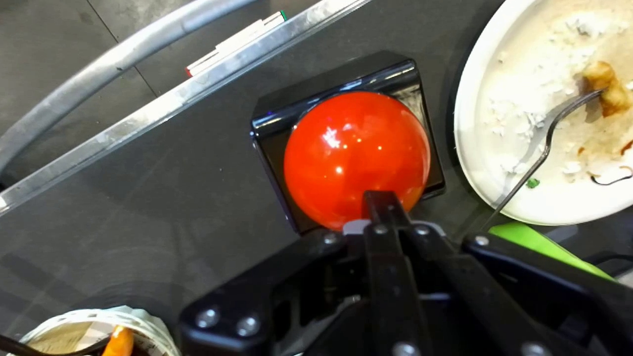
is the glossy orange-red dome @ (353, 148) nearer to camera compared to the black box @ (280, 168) yep
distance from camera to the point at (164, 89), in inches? 43 inches
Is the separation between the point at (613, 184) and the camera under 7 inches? nope
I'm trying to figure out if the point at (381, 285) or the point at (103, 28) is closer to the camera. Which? the point at (381, 285)
